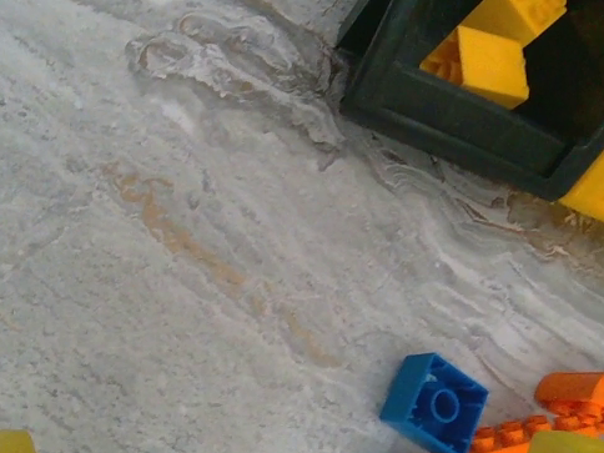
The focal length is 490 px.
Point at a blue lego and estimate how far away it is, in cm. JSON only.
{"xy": [434, 404], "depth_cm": 20.4}
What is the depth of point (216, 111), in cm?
21.6
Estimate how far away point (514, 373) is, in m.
0.240
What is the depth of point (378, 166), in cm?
23.9
